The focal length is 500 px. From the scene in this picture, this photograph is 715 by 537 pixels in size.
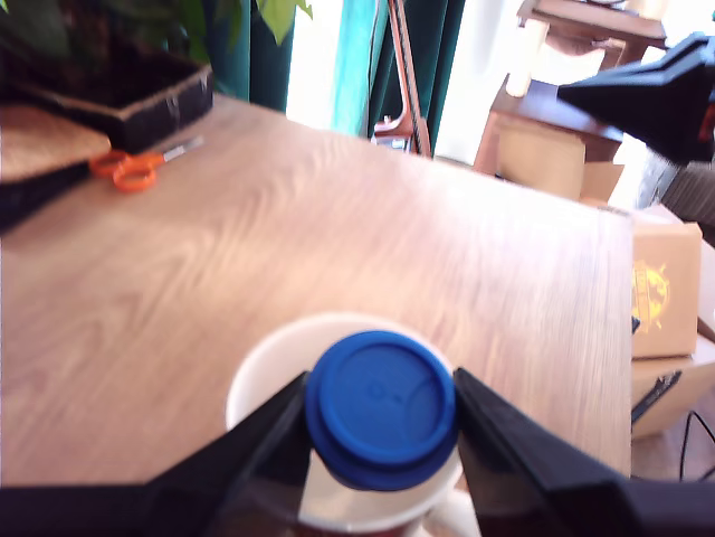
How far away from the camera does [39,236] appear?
333mm

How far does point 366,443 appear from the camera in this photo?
0.099 meters

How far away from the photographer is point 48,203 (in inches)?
13.98

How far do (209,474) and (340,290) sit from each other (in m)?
0.251

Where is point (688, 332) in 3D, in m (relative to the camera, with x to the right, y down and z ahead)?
(0.658, 0.133, 1.023)

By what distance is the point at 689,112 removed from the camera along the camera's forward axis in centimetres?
27.3

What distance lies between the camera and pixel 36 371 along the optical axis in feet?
0.839

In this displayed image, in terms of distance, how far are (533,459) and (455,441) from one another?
0.022 m

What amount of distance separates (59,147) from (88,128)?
3.8cm

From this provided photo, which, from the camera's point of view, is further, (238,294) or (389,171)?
(389,171)

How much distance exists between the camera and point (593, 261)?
1.306 feet

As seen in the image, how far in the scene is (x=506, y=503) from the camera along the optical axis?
0.091m

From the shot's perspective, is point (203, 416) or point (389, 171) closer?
point (203, 416)

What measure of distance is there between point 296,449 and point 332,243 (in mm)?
268

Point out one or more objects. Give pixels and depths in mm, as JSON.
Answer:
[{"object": "capsule", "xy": [380, 407], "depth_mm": 105}]

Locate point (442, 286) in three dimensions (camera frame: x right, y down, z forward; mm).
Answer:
(56, 14, 349)

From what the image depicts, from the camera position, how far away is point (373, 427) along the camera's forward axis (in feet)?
0.333
